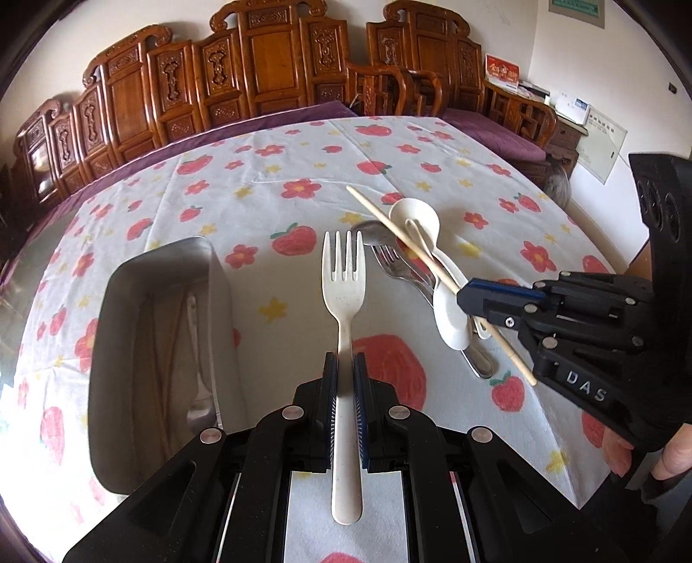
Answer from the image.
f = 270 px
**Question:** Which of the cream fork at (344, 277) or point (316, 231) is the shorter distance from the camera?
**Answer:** the cream fork at (344, 277)

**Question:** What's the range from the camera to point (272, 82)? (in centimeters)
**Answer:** approximately 86.7 centimeters

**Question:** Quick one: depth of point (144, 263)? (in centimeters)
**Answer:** approximately 20.6 centimeters

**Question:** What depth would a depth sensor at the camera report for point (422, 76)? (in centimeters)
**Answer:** approximately 62.9 centimeters

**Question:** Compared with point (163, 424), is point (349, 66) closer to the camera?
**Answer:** no

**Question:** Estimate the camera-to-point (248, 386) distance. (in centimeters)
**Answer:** approximately 18.9 centimeters

